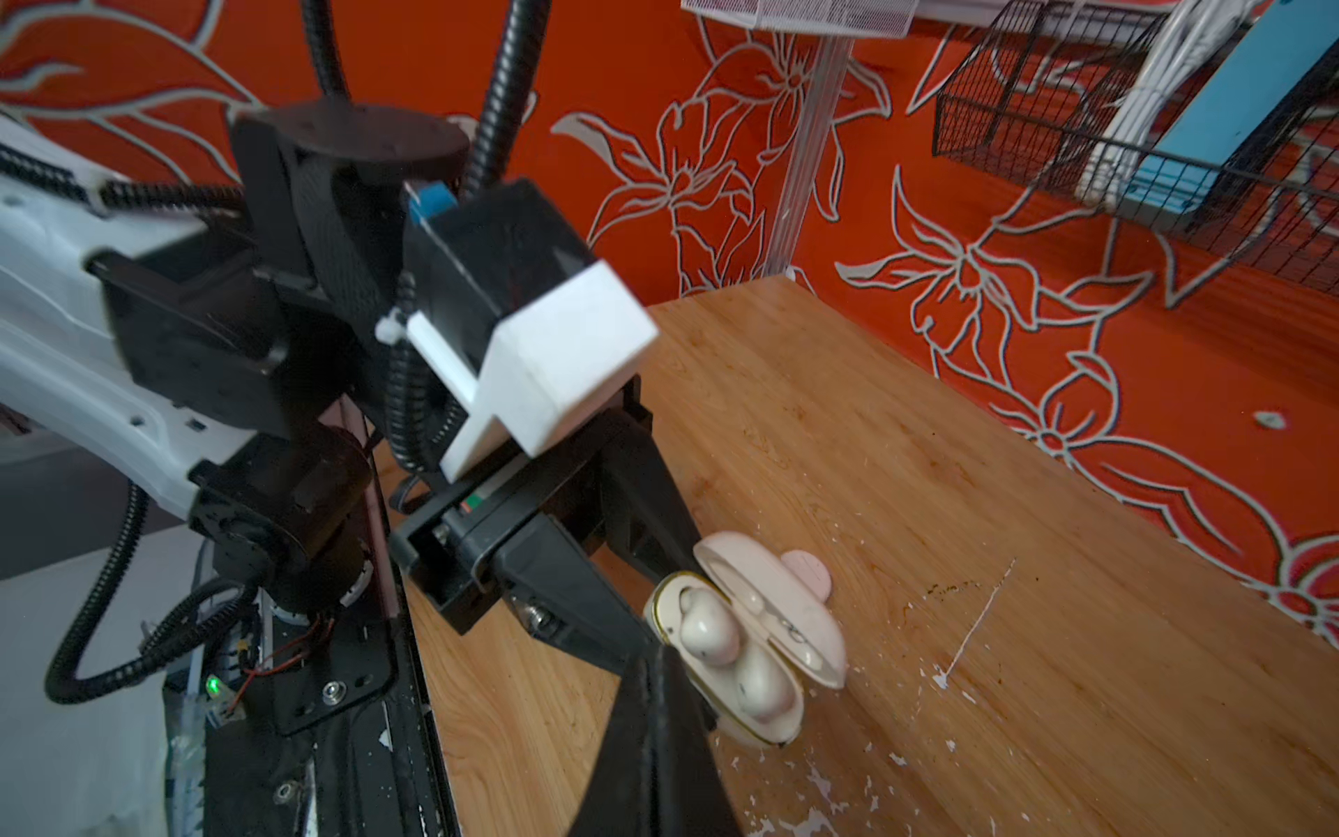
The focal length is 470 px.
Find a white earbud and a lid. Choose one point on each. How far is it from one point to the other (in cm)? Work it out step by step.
White earbud: pixel (708, 629), depth ≈ 13.0 cm
Lid: pixel (741, 565), depth ≈ 14.2 cm
Offset in the image plane ≈ 1.7 cm
Depth offset = 14.2 − 13.0 = 1.2 cm
Distance = √(offset in the image plane² + depth offset²) = √(1.7² + 1.2²) = 2.1 cm
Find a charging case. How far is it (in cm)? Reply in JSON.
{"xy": [788, 623], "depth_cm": 13.8}
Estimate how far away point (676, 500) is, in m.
0.175
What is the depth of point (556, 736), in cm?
32.1
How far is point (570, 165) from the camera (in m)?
0.618
